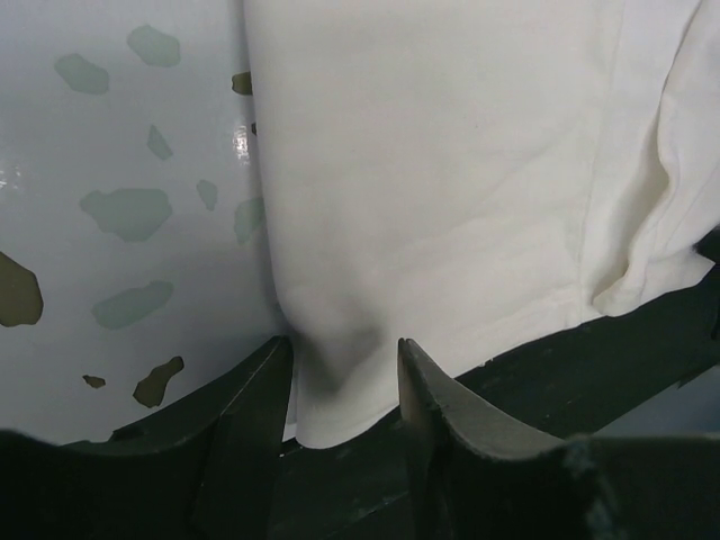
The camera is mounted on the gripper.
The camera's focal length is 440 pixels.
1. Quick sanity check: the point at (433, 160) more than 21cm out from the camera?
No
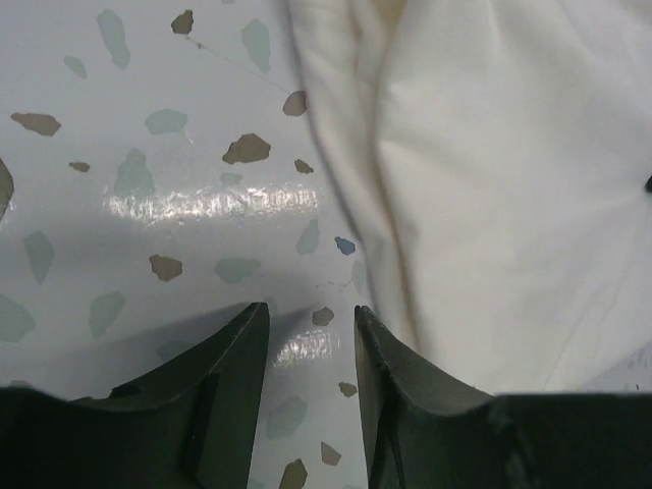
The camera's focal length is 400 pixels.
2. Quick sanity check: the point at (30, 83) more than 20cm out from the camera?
No
